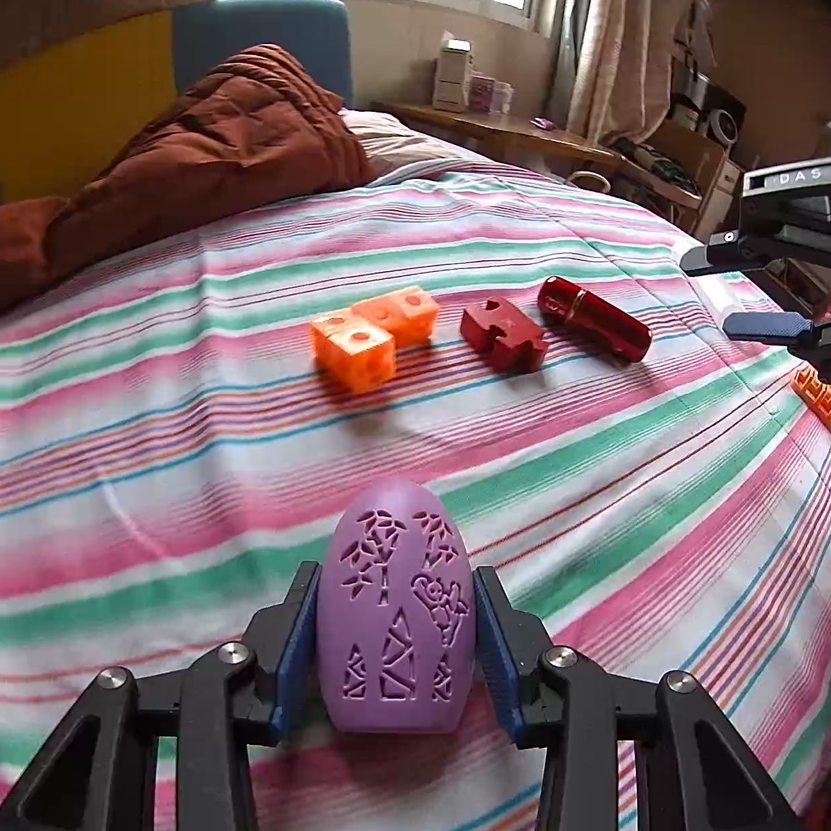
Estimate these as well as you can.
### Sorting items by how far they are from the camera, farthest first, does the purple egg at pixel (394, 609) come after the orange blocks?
yes

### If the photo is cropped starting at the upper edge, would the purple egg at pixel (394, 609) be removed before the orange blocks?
no

